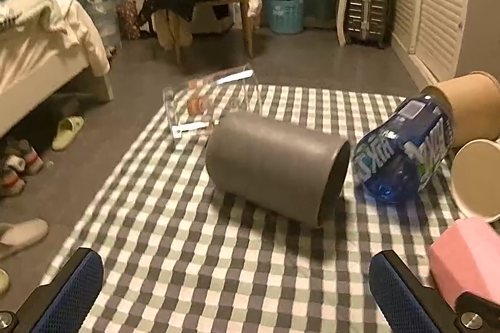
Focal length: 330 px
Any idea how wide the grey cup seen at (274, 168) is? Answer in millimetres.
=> 66 millimetres
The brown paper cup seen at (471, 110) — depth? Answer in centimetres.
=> 27.2 centimetres
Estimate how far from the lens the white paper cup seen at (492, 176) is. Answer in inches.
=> 8.2 inches
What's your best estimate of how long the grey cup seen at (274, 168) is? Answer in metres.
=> 0.117 metres
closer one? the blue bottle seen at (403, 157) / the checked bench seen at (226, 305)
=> the checked bench
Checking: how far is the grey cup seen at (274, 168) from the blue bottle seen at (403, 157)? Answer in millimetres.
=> 102 millimetres
